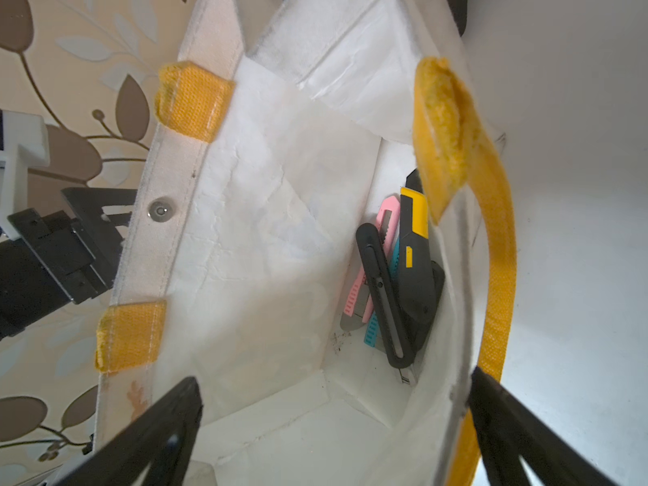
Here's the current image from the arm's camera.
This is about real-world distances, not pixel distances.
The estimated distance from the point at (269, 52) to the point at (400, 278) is 9.2 inches.
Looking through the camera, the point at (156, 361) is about 8.0 inches away.
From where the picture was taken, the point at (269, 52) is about 5.1 inches away.
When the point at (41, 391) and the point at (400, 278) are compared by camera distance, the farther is the point at (41, 391).
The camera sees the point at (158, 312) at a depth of 7.5 inches.
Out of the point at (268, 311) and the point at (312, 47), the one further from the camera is the point at (268, 311).
